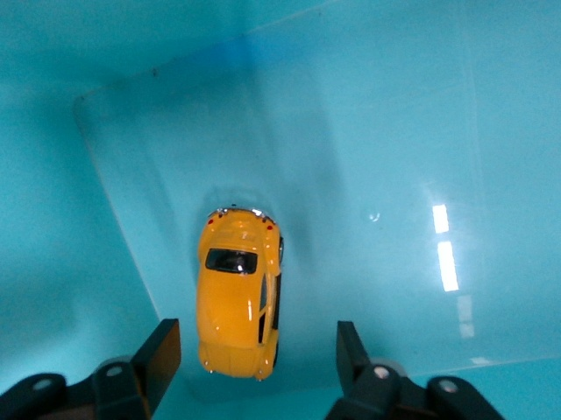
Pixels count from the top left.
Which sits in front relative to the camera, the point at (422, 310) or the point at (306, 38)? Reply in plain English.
The point at (306, 38) is in front.

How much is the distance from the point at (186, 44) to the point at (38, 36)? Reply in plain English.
I get 2.5 inches.

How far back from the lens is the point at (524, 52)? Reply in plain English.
Maybe 6.2 inches.

